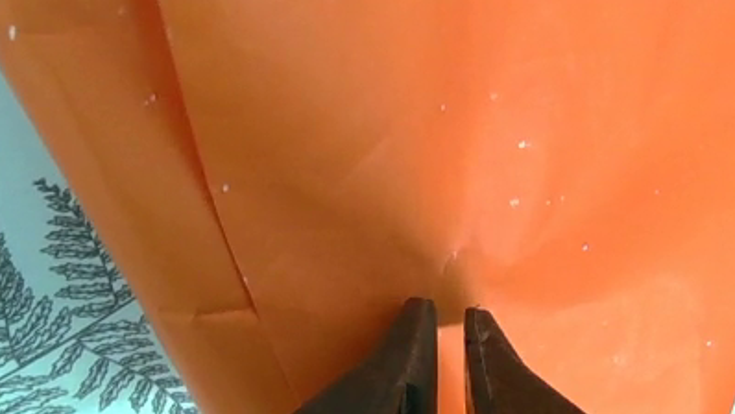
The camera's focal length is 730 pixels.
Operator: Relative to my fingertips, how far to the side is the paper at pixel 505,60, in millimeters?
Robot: right 10mm
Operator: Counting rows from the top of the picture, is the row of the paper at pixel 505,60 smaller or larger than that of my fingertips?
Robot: smaller
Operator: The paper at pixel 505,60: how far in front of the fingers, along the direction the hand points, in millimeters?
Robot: 32mm
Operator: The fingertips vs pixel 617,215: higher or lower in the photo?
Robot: lower
